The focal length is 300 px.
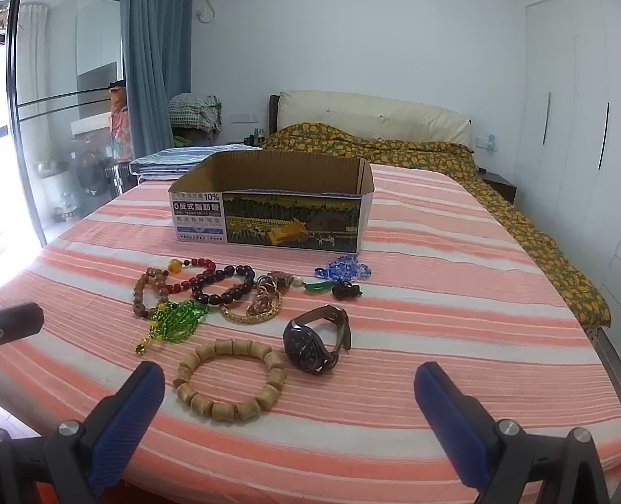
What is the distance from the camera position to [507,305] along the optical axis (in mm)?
327

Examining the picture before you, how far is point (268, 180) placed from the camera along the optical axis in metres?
0.577

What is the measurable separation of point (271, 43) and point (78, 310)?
2729mm

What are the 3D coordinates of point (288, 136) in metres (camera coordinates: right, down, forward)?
(-0.162, -0.900, 2.251)

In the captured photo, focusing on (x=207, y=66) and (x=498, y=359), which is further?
(x=207, y=66)

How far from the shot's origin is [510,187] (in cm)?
222.4

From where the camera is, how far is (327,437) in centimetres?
18.8

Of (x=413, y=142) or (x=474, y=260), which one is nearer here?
(x=474, y=260)

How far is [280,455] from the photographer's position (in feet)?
0.564

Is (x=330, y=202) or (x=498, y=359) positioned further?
(x=330, y=202)

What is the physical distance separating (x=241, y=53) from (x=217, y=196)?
2.611 meters

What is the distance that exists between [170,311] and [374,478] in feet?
0.794

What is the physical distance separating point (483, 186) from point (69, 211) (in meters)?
3.685

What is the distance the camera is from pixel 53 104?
78.44 inches

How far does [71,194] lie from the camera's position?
7.562 feet

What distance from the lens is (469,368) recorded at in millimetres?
244

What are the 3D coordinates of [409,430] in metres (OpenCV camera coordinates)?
(0.078, 0.133, 0.192)
